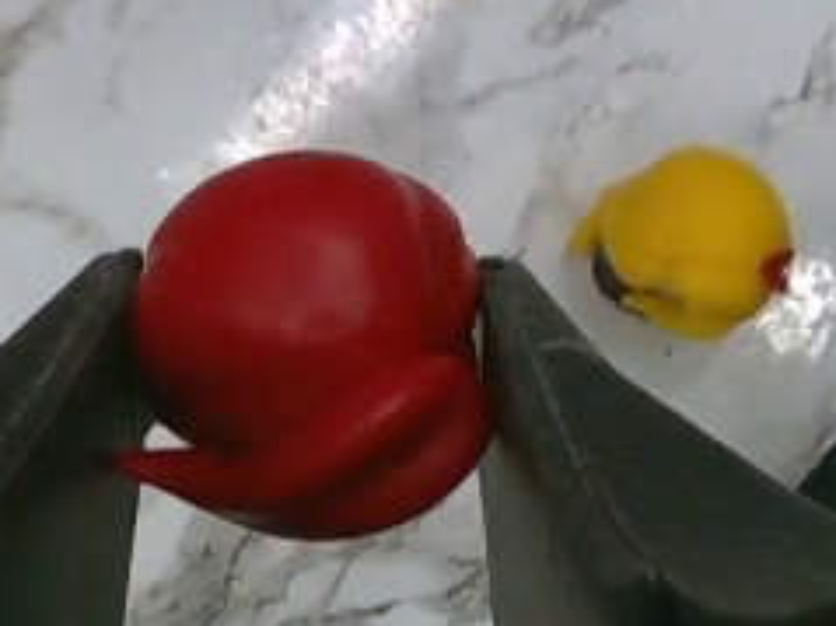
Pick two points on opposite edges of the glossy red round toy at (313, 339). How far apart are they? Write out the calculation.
Real size ~ 3.4 cm
Edges: (299, 535), (328, 155)
Size in the image = sqrt((328 - 299)**2 + (535 - 155)**2) = 381 px
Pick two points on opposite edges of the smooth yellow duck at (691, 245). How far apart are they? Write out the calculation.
Real size ~ 3.6 cm
Edges: (641, 174), (743, 320)
Size in the image = sqrt((743 - 641)**2 + (320 - 174)**2) = 178 px
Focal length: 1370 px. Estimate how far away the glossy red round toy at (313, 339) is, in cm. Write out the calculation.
Depth = focal length * real size / size in the image = 1370 * 3.4 / 381 = 12.2 cm
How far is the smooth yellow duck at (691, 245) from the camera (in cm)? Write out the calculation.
Depth = focal length * real size / size in the image = 1370 * 3.6 / 178 = 27.7 cm
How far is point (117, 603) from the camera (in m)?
0.120
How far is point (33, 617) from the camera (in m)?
0.091
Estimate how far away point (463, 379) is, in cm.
12.1
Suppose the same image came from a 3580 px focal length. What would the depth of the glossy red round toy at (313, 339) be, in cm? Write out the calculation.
Depth = focal length * real size / size in the image = 3580 * 3.4 / 381 = 31.9 cm
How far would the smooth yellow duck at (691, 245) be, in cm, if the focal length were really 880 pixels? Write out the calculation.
Depth = focal length * real size / size in the image = 880 * 3.6 / 178 = 17.8 cm
